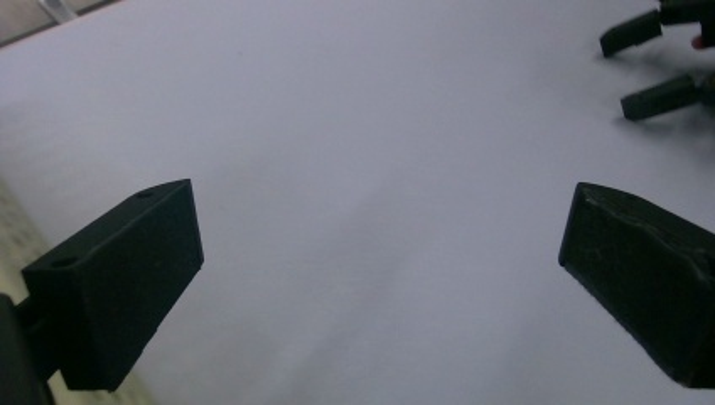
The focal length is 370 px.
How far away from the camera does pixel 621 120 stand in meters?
0.285

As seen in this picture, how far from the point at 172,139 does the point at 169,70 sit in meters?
0.074

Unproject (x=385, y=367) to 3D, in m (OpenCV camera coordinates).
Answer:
(0.014, 0.083, 0.185)

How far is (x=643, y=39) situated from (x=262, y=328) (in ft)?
1.220

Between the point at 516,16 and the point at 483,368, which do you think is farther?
the point at 516,16

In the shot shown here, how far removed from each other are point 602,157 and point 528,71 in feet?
0.308

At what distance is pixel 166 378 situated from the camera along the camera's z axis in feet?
0.580

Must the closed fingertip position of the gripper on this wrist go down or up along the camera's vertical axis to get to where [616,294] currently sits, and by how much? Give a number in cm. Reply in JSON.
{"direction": "down", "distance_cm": 1.6}

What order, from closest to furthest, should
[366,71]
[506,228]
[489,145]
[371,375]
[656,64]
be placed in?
[371,375] → [506,228] → [489,145] → [366,71] → [656,64]

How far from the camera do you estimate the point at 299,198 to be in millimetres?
232

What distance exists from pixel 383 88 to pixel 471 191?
0.108 m

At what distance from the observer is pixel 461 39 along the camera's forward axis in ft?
1.057

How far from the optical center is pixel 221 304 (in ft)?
0.644

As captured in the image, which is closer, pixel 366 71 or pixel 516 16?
pixel 366 71

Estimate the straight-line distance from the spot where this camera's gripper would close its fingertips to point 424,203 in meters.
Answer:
0.128

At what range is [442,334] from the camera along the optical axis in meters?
0.195

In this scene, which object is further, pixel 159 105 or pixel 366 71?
pixel 366 71

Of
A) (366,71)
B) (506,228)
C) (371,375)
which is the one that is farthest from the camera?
(366,71)

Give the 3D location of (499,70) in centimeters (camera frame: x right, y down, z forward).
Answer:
(11.8, -11.0, 30.3)

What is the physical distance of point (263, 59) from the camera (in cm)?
29.9

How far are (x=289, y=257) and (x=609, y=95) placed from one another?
0.941 ft

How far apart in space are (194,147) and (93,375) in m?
0.209

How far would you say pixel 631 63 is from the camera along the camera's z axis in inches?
12.60

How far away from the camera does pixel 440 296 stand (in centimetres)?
20.6

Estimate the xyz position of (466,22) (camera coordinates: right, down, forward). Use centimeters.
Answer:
(10.0, -16.6, 33.7)

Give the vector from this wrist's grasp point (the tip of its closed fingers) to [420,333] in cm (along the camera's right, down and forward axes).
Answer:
(2.4, 6.8, 8.3)

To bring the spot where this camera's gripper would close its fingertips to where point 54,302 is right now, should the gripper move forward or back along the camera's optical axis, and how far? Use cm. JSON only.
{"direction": "back", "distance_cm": 5.3}
